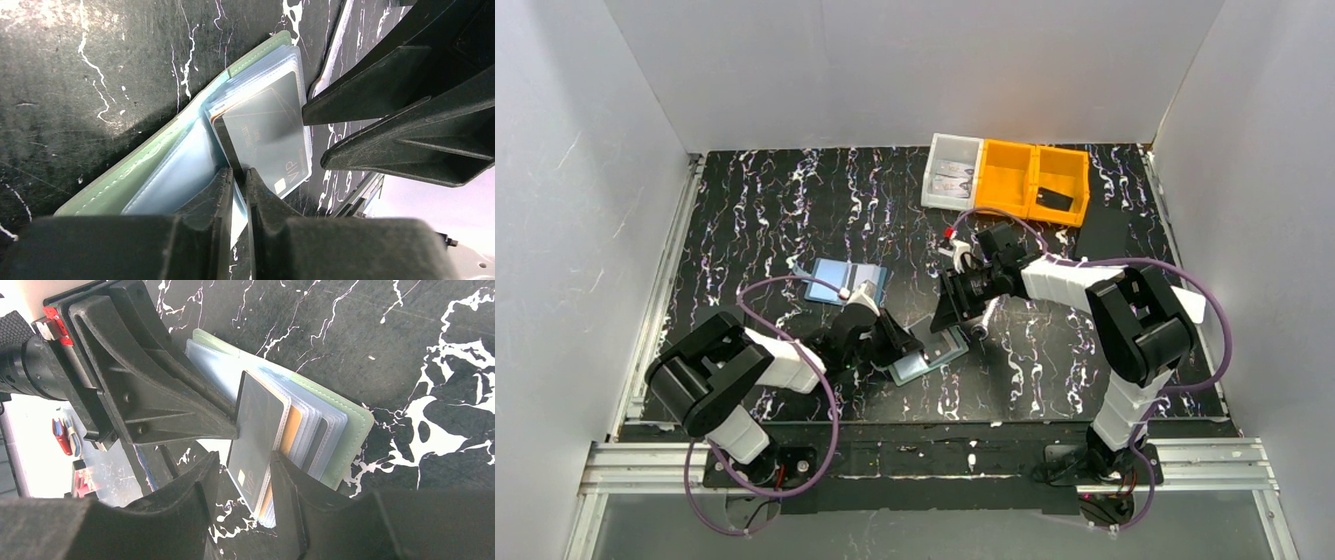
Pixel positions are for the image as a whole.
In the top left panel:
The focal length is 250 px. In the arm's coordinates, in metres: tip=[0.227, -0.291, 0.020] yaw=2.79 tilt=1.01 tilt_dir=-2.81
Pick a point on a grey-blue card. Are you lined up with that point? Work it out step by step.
Grey-blue card: pixel (268, 140)
Spot straight below the gripper: (226, 168)
Gap right in the image ≈ 0.017 m
Gap up in the image ≈ 0.018 m
Image right, in the arm's axes = (cos(yaw), sin(yaw)) = (cos(2.79), sin(2.79)) = (-0.939, 0.344)
Image up, in the arm's axes = (-sin(yaw), cos(yaw)) = (-0.344, -0.939)
Move = gap right × image right + gap up × image up = 0.017 × (-0.939, 0.344) + 0.018 × (-0.344, -0.939) = (-0.022, -0.011) m
Target = tip + move = (0.227, -0.291) + (-0.022, -0.011) = (0.205, -0.302) m
Distance to move = √((-0.022)² + (-0.011)²) = 0.025 m
Lined up (within 0.02 m)? 0.025 ≥ 0.02, so no
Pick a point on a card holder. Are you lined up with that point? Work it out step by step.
Card holder: pixel (116, 183)
Spot straight below the gripper: (226, 168)
Gap right in the image ≈ -0.067 m
Gap up in the image ≈ 0.018 m, ignoring height (the point only appears below the landing spot because of the viewpoint)
Image right, in the arm's axes = (cos(yaw), sin(yaw)) = (cos(2.79), sin(2.79)) = (-0.939, 0.344)
Image up, in the arm's axes = (-sin(yaw), cos(yaw)) = (-0.344, -0.939)
Move = gap right × image right + gap up × image up = -0.067 × (-0.939, 0.344) + 0.018 × (-0.344, -0.939) = (0.057, -0.040) m
Target = tip + move = (0.227, -0.291) + (0.057, -0.040) = (0.284, -0.331) m
Distance to move = √(0.057² + (-0.040)²) = 0.070 m
Lined up (within 0.02 m)? 0.070 ≥ 0.02, so no
